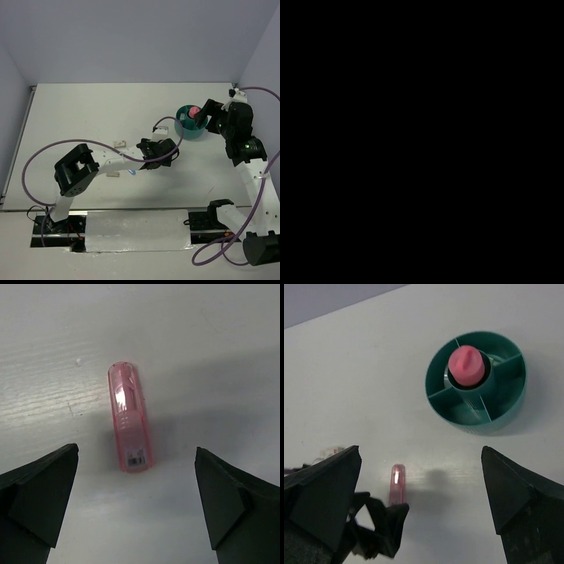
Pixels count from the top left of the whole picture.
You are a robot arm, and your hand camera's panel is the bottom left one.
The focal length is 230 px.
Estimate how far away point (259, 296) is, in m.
0.175
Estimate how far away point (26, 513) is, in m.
0.087
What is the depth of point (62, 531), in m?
0.194
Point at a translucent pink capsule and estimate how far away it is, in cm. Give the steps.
Location: (128, 418)
Opposite edges: (120, 361), (137, 472)
Size in the image = sqrt((137 - 120)**2 + (472 - 361)**2) = 112 px
Physical size ~ 8.5 cm
Distance from the camera = focal length * physical size / size in the image = 230 * 8.5 / 112 = 17.5 cm
